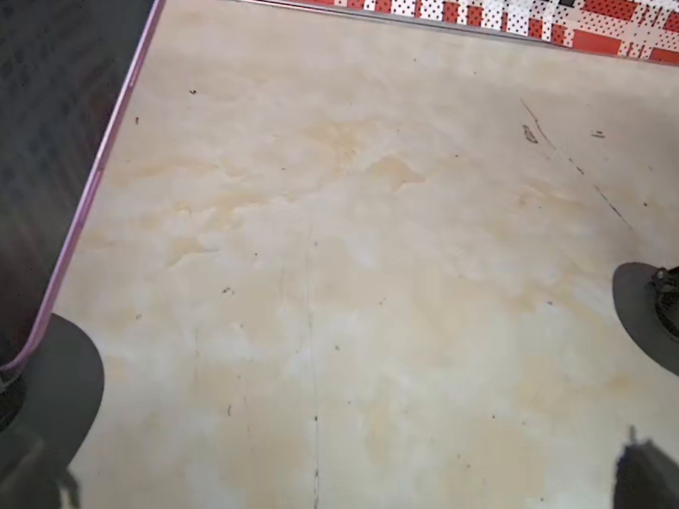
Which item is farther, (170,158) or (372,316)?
(170,158)

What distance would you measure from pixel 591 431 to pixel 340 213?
0.533 feet

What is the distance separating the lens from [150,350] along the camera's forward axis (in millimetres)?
257

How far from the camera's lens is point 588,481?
0.277 metres

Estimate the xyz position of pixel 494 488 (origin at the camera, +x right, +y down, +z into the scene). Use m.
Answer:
(0.065, 0.089, 0.262)

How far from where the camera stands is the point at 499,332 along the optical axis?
31.7cm

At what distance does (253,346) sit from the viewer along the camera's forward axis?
27.1cm

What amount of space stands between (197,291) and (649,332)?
25.5cm

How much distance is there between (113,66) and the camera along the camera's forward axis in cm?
16.9

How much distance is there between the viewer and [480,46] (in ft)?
1.783

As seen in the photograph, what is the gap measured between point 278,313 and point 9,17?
0.547ft

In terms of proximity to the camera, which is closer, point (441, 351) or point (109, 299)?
point (109, 299)

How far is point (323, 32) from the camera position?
1.568 ft

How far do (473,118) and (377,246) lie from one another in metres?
0.174

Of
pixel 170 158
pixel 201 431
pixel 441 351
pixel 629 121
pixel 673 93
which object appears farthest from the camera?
pixel 673 93

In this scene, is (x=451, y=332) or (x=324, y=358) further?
(x=451, y=332)

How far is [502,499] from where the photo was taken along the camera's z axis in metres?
0.260

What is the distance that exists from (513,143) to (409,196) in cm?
12.7

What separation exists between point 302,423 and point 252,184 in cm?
13.4

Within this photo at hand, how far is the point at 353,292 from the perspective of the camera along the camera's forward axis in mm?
307

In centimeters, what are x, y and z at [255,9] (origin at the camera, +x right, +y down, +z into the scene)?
(-7.1, -19.7, 47.4)

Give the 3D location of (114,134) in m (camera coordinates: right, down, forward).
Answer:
(-0.067, -0.034, 0.171)

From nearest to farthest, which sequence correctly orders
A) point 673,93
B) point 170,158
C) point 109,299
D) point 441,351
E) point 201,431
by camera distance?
point 201,431
point 109,299
point 441,351
point 170,158
point 673,93
